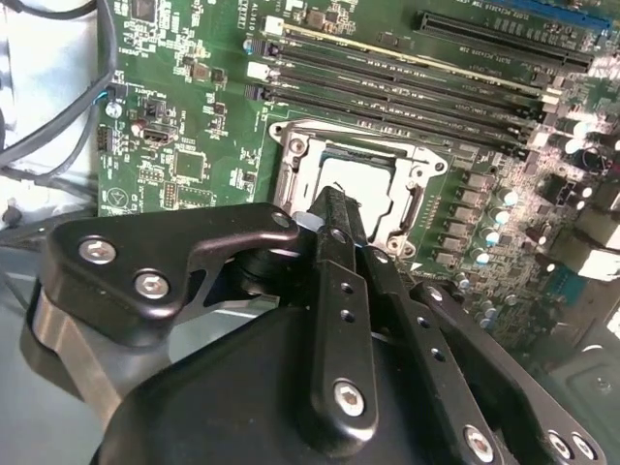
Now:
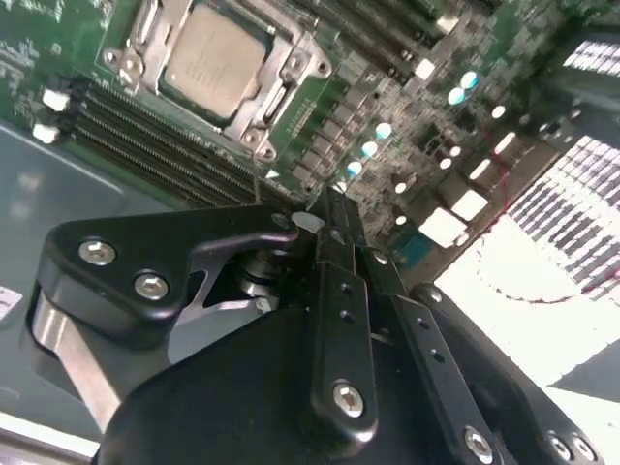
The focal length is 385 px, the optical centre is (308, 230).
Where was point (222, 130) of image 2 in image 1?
hidden
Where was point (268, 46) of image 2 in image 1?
[392, 169]
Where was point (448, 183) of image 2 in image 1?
[584, 219]
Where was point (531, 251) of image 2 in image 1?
out of view
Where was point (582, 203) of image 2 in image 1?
out of view
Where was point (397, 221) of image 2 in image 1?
[547, 269]
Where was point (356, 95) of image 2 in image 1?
[478, 179]
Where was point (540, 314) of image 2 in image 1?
out of view
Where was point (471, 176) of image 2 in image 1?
[611, 208]
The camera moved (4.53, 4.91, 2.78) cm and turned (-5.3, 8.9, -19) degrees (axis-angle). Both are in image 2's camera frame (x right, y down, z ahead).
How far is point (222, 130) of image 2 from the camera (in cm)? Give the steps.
In image 1: hidden, so can't triangulate
Depth by eye ~ 21.3 cm
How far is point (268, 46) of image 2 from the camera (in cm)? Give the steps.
In image 1: (392, 169)
Lens distortion: small
Without the rotation = (392, 169) rotated by (5.3, -8.9, 19) degrees = (354, 155)
Parallax in y = 155 - 46 = 109 px
Pixels from centre = 155 - 230 = -75 px
Depth = (focal length * move down - pixels from centre * move ahead) / parallax = (385 * 4.91 - (-75) * 2.78) / 109 = (1890.35 - (-208.5)) / 109 = 2098.85 / 109 = 19.3 cm
